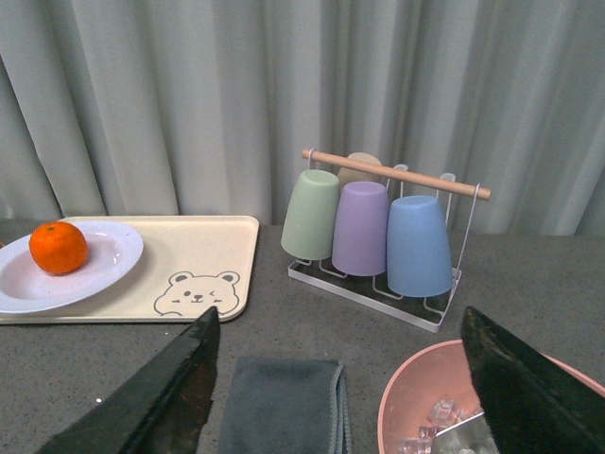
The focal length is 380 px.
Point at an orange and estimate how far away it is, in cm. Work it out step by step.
Pixel: (58, 243)
Endpoints: (50, 223), (66, 272)
Apparent size = sqrt((66 - 50)^2 + (272 - 223)^2) = 52 px
Real size: about 7.7 cm
Distance from the camera = focal length * real size / apparent size = 380 * 7.7 / 52 = 56.3 cm
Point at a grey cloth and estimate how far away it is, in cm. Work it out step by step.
Pixel: (286, 404)
Endpoints: (227, 405), (346, 405)
Apparent size = 346 - 227 = 119 px
Real size: about 11.9 cm
Distance from the camera = focal length * real size / apparent size = 380 * 11.9 / 119 = 38.0 cm
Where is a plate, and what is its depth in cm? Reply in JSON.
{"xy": [30, 290], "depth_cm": 54.0}
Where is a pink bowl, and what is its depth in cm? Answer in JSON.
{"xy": [436, 374], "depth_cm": 33.6}
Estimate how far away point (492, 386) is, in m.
0.084
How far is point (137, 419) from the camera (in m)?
0.067
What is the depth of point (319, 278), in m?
0.558
